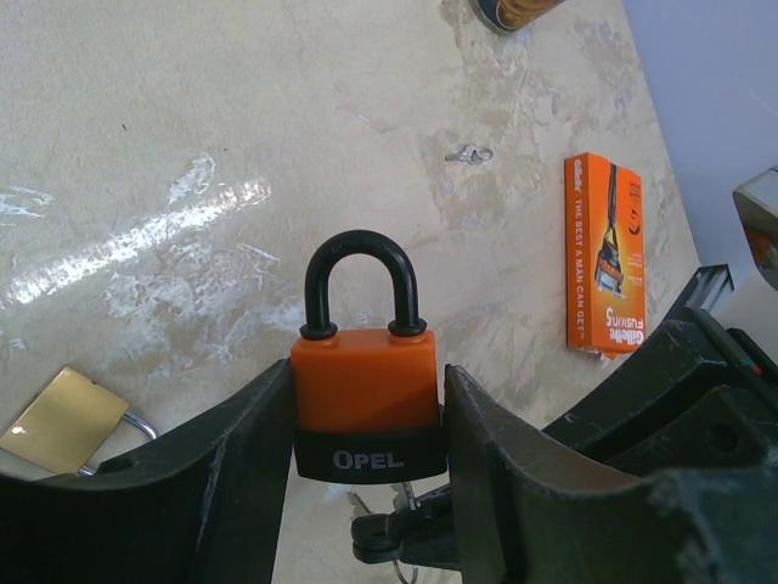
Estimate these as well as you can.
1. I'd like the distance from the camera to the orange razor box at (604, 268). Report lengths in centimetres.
42.9cm
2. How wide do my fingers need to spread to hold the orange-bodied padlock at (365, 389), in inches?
1.6in
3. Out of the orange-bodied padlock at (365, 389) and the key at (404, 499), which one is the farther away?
The key
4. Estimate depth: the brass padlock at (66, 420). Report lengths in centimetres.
19.0cm
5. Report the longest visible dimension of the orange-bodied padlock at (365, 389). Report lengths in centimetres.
7.1cm
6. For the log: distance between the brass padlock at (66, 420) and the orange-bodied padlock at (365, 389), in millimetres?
141mm
